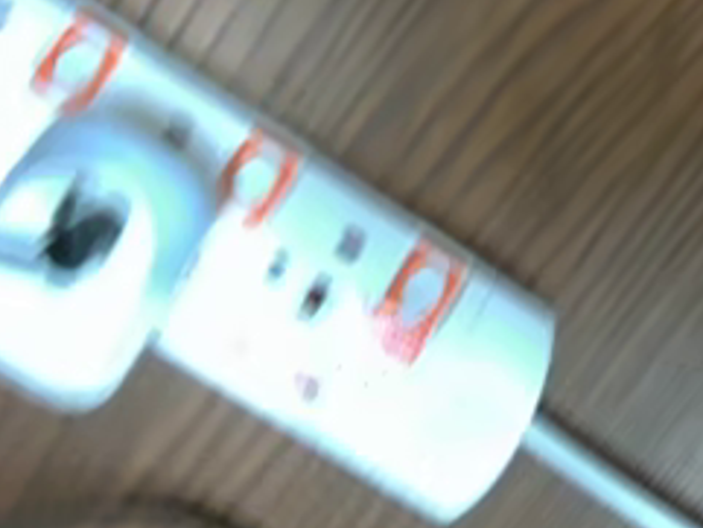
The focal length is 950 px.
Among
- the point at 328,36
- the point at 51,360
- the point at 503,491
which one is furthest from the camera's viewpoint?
the point at 503,491

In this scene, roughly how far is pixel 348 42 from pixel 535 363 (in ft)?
0.35

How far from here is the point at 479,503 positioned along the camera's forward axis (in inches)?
11.84

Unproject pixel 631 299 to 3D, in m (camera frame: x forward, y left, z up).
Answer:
(0.284, -0.086, -0.011)

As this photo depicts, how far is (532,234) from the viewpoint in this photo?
28.1 cm

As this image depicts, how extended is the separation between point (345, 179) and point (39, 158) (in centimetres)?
8.2

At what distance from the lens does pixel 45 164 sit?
22.4cm

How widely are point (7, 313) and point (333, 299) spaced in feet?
0.27

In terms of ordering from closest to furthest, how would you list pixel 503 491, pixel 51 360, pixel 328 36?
pixel 51 360, pixel 328 36, pixel 503 491

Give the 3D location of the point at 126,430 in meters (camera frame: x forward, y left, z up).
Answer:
(0.300, 0.068, -0.051)

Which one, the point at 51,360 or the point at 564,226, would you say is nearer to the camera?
the point at 51,360

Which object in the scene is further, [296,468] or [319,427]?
[296,468]

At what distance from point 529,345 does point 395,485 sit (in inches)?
2.20

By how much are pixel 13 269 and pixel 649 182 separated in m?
0.18

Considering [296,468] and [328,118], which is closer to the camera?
[328,118]

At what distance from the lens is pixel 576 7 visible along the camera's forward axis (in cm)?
26.6

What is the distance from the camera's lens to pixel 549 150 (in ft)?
0.90

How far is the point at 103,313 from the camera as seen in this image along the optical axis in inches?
9.13

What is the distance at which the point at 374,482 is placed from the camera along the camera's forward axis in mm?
301

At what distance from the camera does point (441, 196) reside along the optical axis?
280 millimetres

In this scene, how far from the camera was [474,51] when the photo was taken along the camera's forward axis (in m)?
0.27

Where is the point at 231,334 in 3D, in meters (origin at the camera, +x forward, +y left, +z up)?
(0.265, 0.032, -0.019)

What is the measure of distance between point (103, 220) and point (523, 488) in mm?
157
